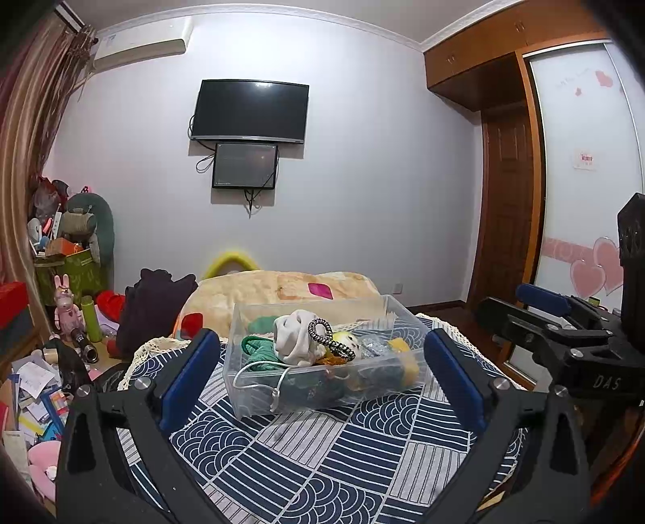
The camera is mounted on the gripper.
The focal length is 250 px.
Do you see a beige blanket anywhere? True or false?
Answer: True
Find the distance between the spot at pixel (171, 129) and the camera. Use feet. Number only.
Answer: 4.0
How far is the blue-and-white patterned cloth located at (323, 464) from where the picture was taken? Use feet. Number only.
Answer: 0.6
